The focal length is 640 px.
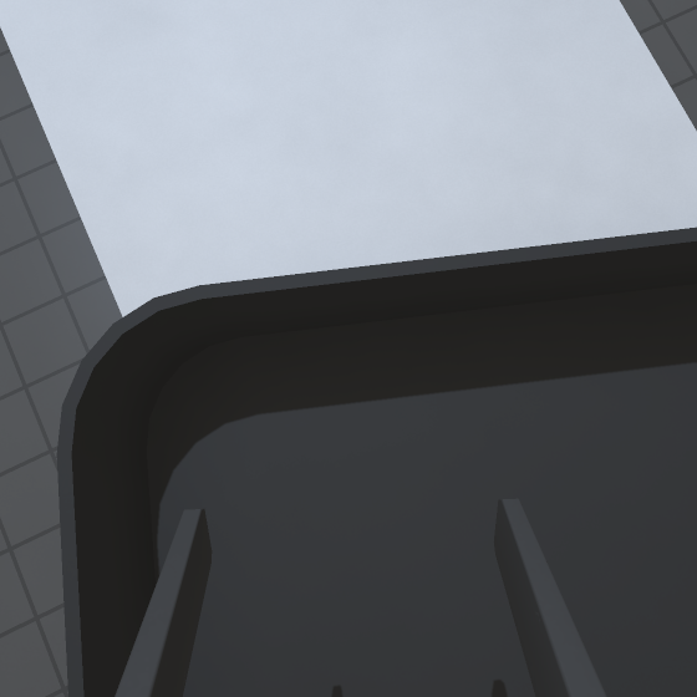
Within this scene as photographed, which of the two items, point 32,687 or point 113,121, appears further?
point 113,121

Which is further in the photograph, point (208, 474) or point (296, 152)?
point (296, 152)

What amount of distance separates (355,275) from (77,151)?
14.3cm

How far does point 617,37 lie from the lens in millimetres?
256

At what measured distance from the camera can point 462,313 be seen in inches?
9.30

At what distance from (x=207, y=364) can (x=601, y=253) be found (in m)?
0.138

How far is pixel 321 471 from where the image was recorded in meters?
0.228

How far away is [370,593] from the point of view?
222 millimetres

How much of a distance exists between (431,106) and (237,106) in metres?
0.076

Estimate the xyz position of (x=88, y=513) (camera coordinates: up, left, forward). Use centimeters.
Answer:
(-4.5, 7.1, 17.5)

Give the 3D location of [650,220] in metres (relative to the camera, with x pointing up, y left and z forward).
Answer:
(0.048, -0.115, 0.244)

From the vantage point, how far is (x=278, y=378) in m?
0.233

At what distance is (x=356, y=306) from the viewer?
207 mm

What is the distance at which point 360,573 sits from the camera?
8.77 inches

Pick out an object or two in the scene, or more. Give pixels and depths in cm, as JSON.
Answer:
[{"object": "bin", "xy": [395, 471], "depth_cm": 22.8}]

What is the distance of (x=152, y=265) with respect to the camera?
24.3 centimetres

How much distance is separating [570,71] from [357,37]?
8.5cm
